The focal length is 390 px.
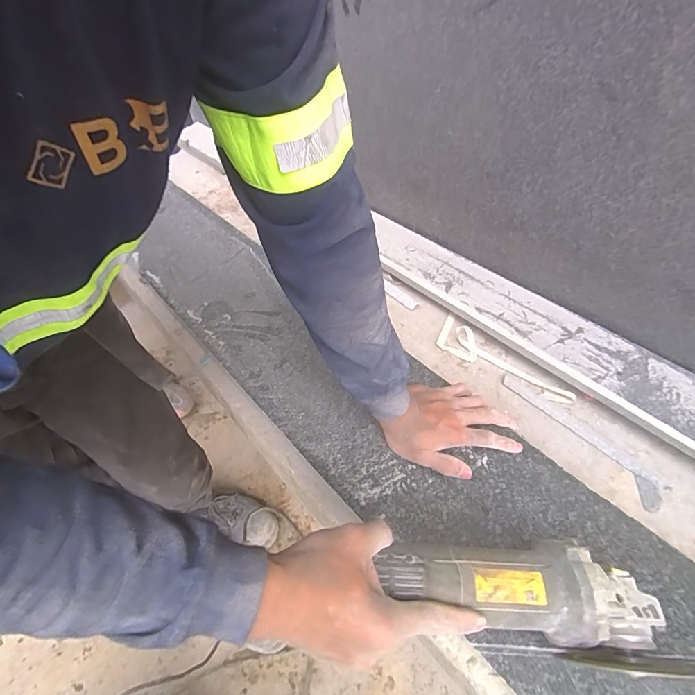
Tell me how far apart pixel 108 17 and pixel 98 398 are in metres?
0.432

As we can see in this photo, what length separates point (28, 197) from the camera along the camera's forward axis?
0.683 ft

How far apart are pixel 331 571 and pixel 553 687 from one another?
0.804 ft

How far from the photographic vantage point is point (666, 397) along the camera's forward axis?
482mm

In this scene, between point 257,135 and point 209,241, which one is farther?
point 209,241

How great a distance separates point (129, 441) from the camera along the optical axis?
533mm

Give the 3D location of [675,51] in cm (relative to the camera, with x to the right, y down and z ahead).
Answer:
(29.1, -26.3, 34.8)

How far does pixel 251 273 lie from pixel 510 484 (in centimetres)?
54.6

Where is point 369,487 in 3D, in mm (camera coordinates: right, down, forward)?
(26, 165, 462)

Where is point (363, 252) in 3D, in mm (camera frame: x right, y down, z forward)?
(14, -82, 341)

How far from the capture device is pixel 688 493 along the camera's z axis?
457 mm

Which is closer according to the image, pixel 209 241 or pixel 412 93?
pixel 412 93

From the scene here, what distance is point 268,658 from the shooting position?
2.755 ft

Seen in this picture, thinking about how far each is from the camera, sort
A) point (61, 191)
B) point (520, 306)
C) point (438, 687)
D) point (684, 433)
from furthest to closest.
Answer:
point (438, 687) > point (520, 306) > point (684, 433) > point (61, 191)

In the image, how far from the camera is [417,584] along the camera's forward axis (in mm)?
305

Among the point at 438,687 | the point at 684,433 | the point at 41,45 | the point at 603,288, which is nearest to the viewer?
the point at 41,45

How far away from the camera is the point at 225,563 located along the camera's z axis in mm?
255

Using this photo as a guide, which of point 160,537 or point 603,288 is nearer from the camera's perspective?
point 160,537

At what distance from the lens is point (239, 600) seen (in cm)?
24.8

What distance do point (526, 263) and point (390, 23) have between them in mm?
383

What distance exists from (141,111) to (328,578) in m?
0.317

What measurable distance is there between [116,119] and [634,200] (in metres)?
0.501

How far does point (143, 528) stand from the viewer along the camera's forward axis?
0.248 meters
